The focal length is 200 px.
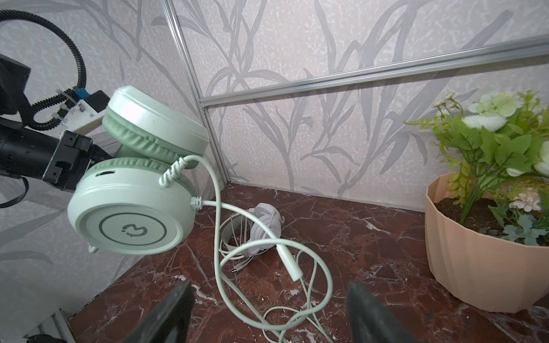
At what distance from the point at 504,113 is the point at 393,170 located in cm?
31.5

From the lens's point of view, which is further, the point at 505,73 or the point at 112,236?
the point at 505,73

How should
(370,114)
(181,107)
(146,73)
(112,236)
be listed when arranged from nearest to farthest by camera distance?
(112,236), (370,114), (146,73), (181,107)

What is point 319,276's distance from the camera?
0.507 metres

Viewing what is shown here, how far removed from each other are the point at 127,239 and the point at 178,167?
8.9 centimetres

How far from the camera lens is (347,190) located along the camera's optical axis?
76.4 centimetres

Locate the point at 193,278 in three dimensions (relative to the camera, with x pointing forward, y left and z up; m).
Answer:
(0.575, 0.239, -0.293)

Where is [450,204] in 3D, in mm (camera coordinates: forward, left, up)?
(455, -382, -69)

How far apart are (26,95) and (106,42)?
26.3cm

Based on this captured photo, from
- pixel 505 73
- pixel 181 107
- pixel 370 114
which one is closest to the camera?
pixel 505 73

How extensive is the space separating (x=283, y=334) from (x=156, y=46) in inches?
37.72

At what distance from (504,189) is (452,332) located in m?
0.251

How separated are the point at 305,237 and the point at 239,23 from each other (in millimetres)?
693

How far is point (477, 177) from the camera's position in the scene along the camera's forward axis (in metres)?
0.390

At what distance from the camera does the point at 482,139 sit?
1.169 ft

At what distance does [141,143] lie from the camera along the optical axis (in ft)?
0.563

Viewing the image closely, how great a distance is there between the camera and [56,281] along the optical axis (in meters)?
0.568

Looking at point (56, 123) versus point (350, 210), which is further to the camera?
point (350, 210)

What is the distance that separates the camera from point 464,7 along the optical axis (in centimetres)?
43.7

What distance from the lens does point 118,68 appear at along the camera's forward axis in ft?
2.185

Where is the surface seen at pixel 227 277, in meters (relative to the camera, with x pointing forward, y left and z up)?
(0.529, 0.127, -0.266)

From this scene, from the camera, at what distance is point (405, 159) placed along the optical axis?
620 mm

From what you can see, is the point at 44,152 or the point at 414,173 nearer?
the point at 44,152
